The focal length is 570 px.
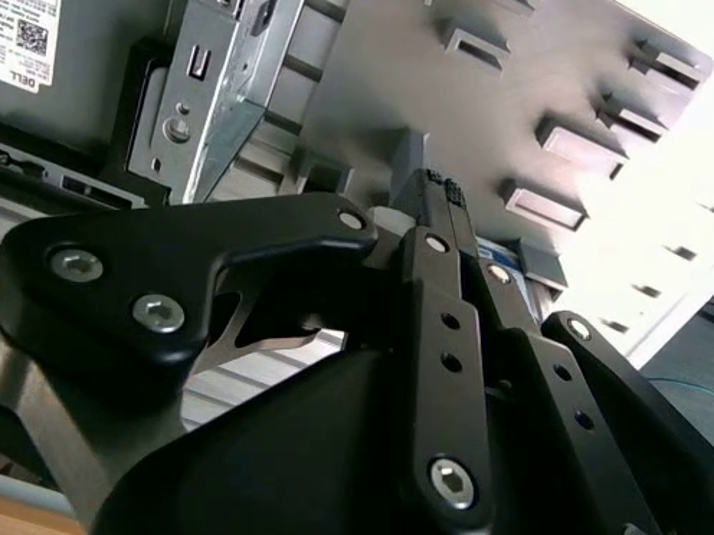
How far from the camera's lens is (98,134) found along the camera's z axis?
0.720ft

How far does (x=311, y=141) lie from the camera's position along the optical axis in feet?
1.241

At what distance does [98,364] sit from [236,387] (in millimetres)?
459

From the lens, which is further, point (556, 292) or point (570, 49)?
point (556, 292)

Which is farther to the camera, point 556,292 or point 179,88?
point 556,292

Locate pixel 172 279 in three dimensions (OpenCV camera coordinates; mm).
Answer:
(-26, 2, 81)

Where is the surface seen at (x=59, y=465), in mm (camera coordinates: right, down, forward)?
(-38, 25, 75)

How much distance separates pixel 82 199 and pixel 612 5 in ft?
0.971

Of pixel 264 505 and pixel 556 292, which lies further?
pixel 556 292

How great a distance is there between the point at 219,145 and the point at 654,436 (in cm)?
25.1

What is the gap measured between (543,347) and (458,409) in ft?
0.099

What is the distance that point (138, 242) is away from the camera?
0.085 metres

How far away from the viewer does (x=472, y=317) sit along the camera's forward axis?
10.0cm

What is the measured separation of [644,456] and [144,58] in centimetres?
18.4

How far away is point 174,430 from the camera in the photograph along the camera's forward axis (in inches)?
2.95

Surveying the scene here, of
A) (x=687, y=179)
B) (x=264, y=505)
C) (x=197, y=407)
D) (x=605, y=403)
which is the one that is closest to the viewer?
(x=264, y=505)

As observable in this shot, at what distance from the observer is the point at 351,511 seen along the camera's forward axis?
0.066 m

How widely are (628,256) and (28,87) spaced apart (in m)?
0.386

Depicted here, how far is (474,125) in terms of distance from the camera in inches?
14.17

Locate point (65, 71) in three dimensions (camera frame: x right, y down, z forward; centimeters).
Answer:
(-10.5, -7.1, 20.7)

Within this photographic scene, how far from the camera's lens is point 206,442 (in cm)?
6.7

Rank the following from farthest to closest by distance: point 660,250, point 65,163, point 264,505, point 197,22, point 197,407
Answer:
point 197,407 > point 660,250 > point 65,163 > point 197,22 > point 264,505

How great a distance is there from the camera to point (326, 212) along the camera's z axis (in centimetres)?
11.3
